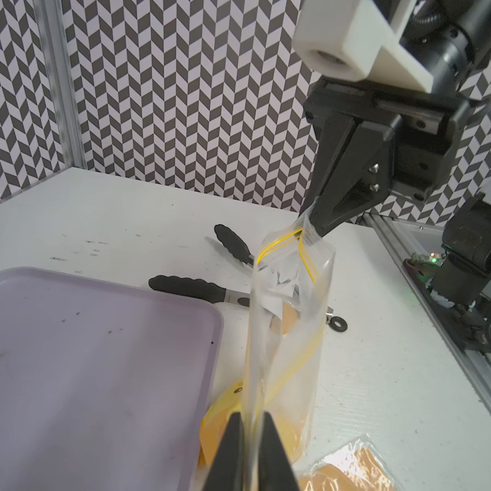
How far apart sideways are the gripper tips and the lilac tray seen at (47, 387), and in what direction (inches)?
left: 6.5 inches

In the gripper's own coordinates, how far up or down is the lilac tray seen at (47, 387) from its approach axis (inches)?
down: 4.5 inches

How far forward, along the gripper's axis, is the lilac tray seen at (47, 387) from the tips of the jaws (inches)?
4.1 inches

